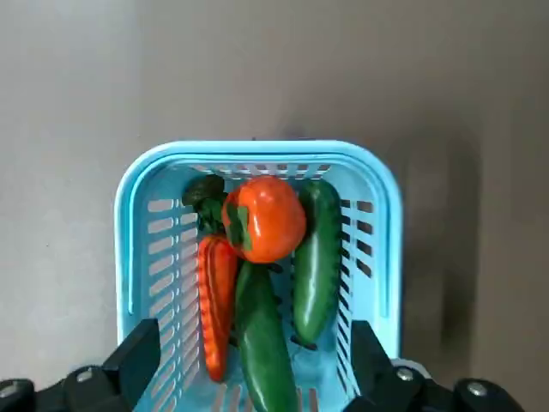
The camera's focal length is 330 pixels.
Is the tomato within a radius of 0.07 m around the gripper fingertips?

no

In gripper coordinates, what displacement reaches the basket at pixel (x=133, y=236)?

0.094 m to the left, 0.024 m up and 0.085 m forward

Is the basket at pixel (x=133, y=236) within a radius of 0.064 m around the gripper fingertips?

no

